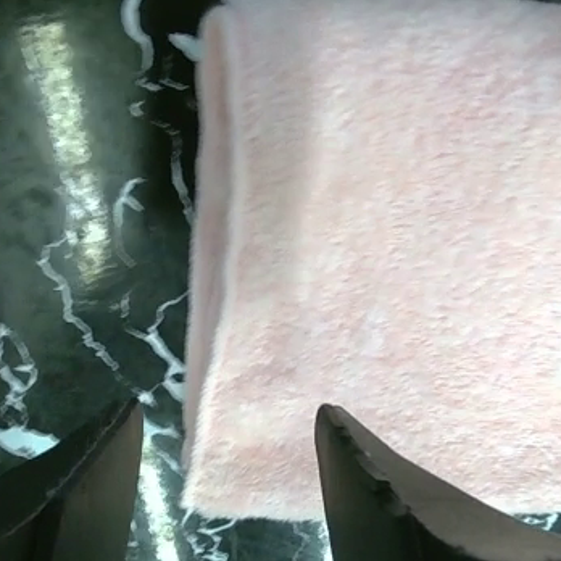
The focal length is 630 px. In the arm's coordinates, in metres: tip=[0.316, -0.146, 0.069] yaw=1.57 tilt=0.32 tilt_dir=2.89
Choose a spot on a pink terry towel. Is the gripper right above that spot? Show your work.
Pink terry towel: pixel (471, 228)
Where the gripper would land: (218, 326)
Gap right in the picture ≈ 0.070 m
Gap up in the picture ≈ 0.030 m
Picture right, in the arm's axes = (cos(yaw), sin(yaw)) = (cos(1.57), sin(1.57)) = (0.001, 1.000)
Picture up, in the arm's axes = (-sin(yaw), cos(yaw)) = (-1.000, 0.001)
Move = gap right × picture right + gap up × picture up = 0.070 × (0.001, 1.000) + 0.030 × (-1.000, 0.001) = (-0.030, 0.070) m
Goal = tip + move = (0.316, -0.146) + (-0.030, 0.070) = (0.286, -0.076) m
Length of the move = √((-0.030)² + 0.070²) = 0.076 m
Lined up (within 0.02 m)? 0.076 ≥ 0.02, so no
